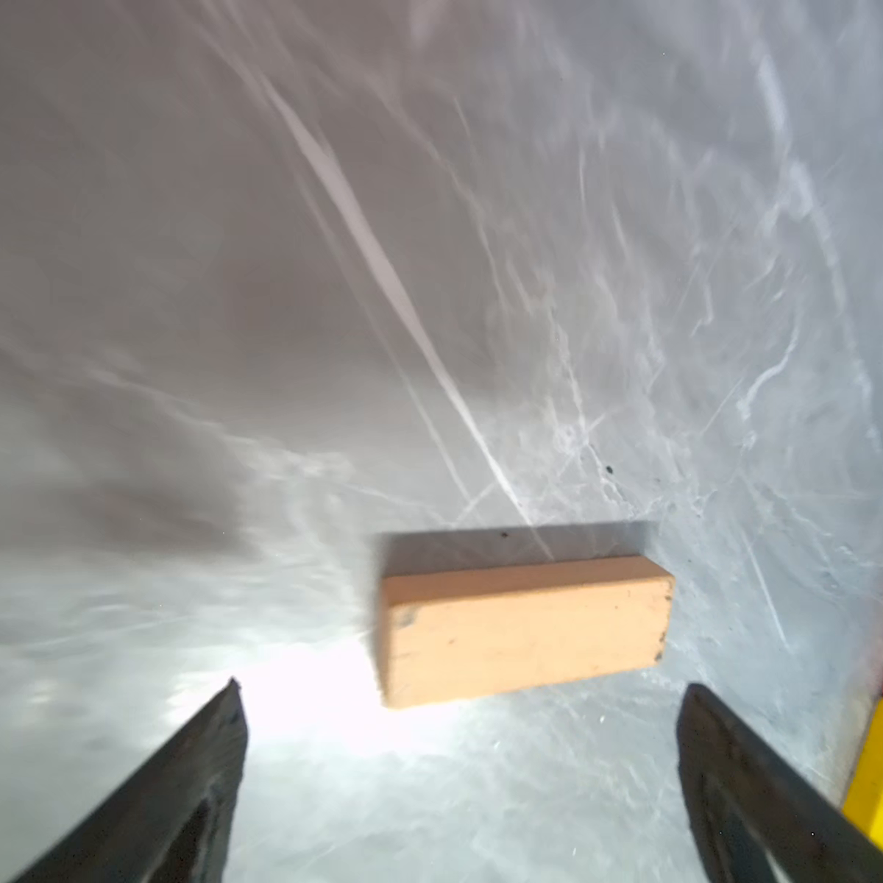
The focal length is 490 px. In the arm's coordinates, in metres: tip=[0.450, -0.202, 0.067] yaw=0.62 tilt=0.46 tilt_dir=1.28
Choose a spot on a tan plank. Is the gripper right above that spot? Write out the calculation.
Tan plank: pixel (479, 633)
Going straight down, the gripper lands at: (420, 625)
Error right in the image: about 0.016 m
Error up in the image: about -0.005 m
Image right, in the arm's axes = (cos(yaw), sin(yaw)) = (cos(0.62), sin(0.62)) = (0.814, 0.581)
Image up, in the arm's axes = (-sin(yaw), cos(yaw)) = (-0.581, 0.814)
Move = error right * image right + error up * image up = 0.016 * (0.814, 0.581) + (-0.005) * (-0.581, 0.814) = (0.016, 0.005) m
Goal = tip + move = (0.450, -0.202) + (0.016, 0.005) = (0.466, -0.197) m
Length of the move = sqrt(0.016^2 + 0.005^2) = 0.017 m
Lined up (within 0.02 m)? 0.017 < 0.02, so yes
